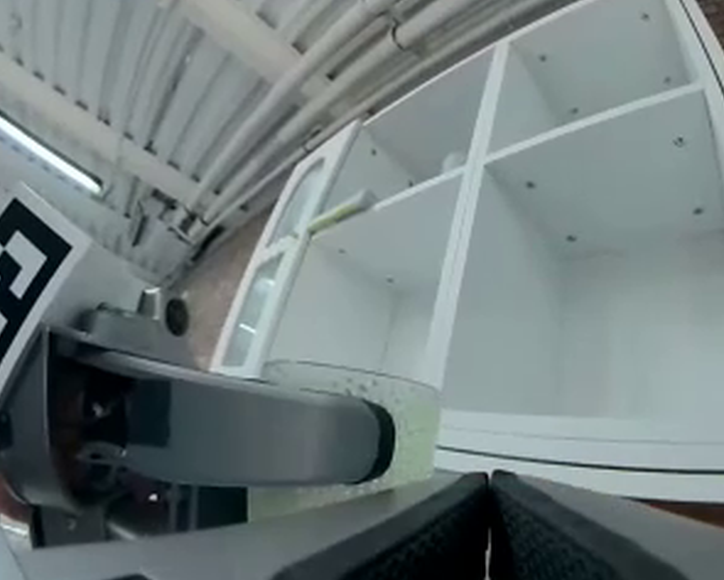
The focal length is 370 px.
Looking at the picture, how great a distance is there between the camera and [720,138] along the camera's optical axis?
7.67 inches

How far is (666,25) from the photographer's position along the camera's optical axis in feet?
1.17

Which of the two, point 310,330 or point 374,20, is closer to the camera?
point 310,330

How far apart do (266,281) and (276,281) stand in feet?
0.27

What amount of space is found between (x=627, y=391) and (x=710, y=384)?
106mm

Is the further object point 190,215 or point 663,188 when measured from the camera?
point 190,215

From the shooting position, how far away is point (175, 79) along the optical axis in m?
2.27

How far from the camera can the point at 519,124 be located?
483mm

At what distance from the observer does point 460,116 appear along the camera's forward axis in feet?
2.33

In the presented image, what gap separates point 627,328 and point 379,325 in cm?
50.5

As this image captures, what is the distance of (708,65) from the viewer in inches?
8.31

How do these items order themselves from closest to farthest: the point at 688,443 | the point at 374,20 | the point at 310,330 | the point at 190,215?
the point at 688,443
the point at 310,330
the point at 374,20
the point at 190,215

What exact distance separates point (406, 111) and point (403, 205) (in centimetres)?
33.3

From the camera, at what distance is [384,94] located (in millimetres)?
1451

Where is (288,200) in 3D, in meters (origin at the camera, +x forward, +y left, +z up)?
(0.980, 0.194, 0.226)

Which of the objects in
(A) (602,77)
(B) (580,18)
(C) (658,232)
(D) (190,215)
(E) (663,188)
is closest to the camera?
(E) (663,188)

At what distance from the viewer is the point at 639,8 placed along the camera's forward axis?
0.36m

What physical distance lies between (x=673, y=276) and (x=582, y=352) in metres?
0.17

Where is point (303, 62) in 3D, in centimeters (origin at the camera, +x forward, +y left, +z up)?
(144.5, 28.8, 91.5)

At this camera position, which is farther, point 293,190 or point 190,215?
point 190,215

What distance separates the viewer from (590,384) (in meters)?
0.42

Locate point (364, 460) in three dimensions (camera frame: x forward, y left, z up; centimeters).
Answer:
(10.7, 0.1, -5.0)

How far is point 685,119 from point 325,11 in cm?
181.6
